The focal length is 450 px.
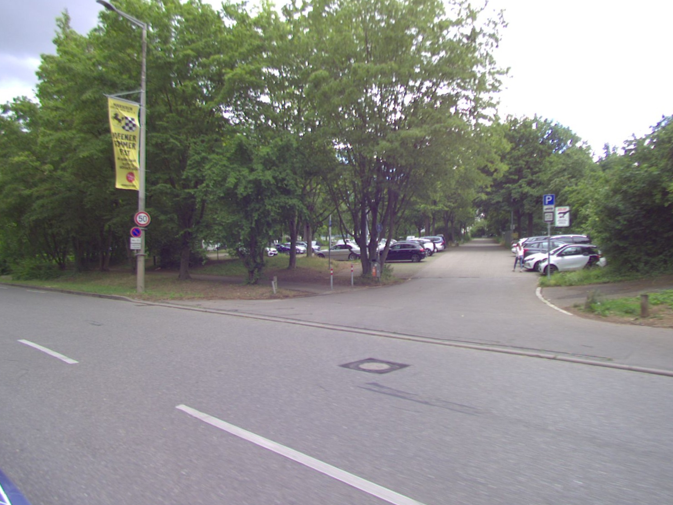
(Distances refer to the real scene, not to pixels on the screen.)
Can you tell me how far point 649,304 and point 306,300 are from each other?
10.4 m

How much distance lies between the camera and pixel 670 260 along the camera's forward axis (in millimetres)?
15863

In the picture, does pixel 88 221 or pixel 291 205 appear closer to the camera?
pixel 291 205

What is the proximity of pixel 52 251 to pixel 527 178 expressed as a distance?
43.5 meters

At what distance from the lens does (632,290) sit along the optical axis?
13516 mm

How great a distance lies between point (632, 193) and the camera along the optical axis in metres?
17.4

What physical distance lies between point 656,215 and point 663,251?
55.7 inches

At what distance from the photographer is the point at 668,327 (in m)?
8.70

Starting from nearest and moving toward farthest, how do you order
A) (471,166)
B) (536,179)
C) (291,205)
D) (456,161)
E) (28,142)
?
(291,205) < (456,161) < (471,166) < (28,142) < (536,179)

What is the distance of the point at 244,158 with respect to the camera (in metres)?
18.2

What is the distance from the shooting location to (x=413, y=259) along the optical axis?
110 feet

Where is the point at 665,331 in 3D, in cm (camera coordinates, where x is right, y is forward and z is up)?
(623, 840, -146)

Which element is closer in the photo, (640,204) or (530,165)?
(640,204)

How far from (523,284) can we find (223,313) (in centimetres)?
1239

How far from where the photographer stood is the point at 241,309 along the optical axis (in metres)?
13.8

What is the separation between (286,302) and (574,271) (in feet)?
36.6

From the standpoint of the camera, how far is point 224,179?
17896mm

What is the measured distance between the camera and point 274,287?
21.2 metres

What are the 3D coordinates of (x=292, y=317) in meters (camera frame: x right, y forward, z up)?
(-1.14, 11.79, -1.66)

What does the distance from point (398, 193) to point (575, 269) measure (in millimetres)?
8479

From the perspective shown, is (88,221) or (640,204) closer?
(640,204)

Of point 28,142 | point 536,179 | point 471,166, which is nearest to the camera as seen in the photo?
point 471,166

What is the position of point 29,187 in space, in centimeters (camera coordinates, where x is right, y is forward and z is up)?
(-1789, 2676, 369)
